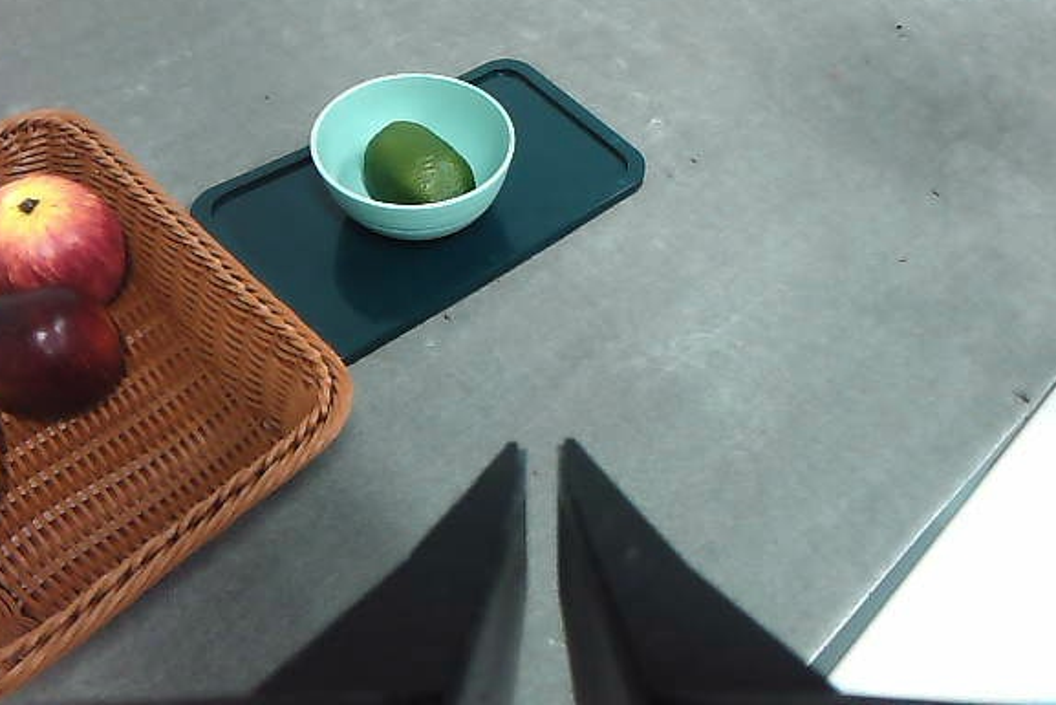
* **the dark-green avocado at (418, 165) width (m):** 0.064
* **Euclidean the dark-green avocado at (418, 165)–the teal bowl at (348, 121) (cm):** 5.8
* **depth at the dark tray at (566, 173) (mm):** 556
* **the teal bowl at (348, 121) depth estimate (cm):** 50.9
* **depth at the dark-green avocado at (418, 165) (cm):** 48.7
